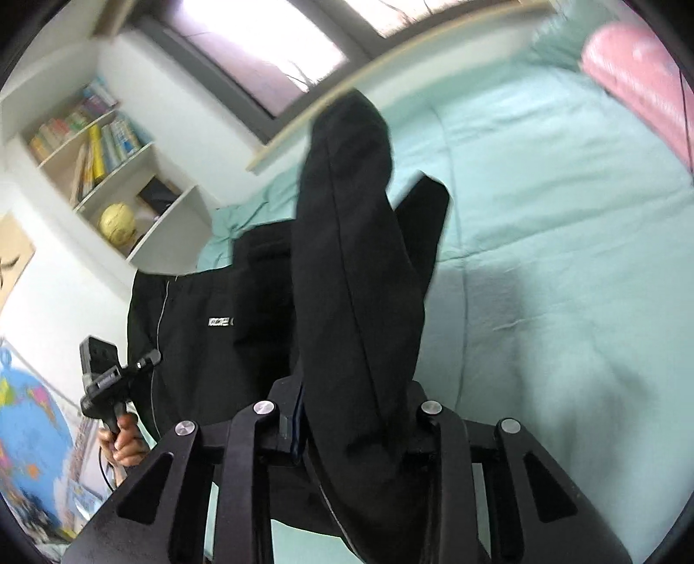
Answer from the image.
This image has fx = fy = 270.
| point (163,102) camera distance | 78.3 centimetres |
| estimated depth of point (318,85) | 82.4 centimetres |
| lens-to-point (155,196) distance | 107.9 centimetres |
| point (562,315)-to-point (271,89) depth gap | 66.8 centimetres |
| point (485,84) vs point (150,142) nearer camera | point (485,84) |
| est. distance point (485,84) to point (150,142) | 148.5 centimetres |
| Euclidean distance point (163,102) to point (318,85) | 74.0 centimetres |
